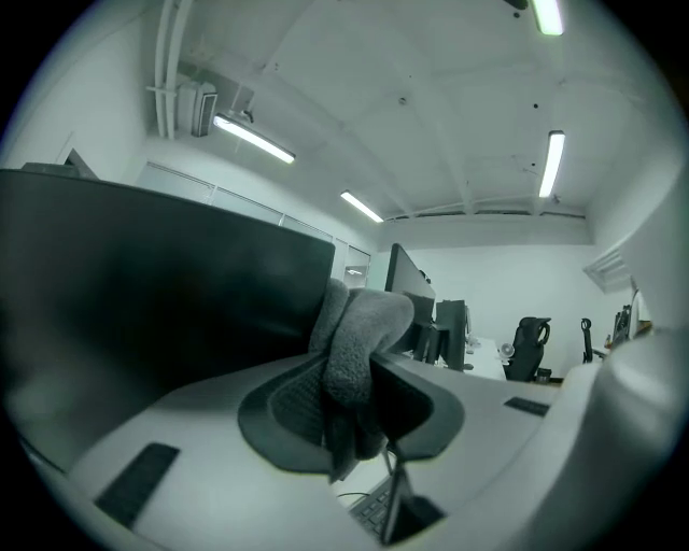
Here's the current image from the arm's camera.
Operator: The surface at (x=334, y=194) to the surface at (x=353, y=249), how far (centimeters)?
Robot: 138.2
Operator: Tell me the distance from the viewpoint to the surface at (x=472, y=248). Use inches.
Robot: 117.6
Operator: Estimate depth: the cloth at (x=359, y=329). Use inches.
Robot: 3.8
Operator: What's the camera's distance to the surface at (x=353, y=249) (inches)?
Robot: 157.3
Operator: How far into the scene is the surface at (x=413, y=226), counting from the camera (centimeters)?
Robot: 403.7
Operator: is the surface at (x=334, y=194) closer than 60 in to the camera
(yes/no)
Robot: No
